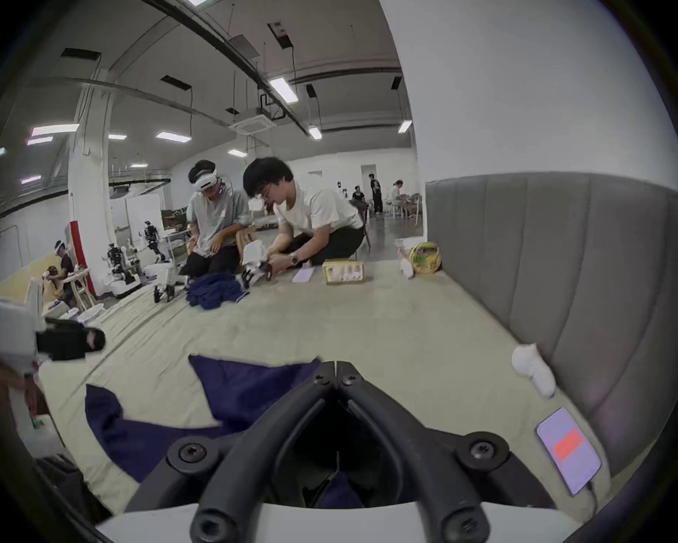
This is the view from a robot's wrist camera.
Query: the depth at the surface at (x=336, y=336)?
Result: About 50cm from the camera.
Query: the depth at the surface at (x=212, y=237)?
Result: About 137cm from the camera.
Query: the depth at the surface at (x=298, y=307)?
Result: About 67cm from the camera.
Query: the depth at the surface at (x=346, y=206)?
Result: About 117cm from the camera.
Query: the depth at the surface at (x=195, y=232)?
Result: About 147cm from the camera.
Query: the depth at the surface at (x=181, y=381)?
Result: About 35cm from the camera.
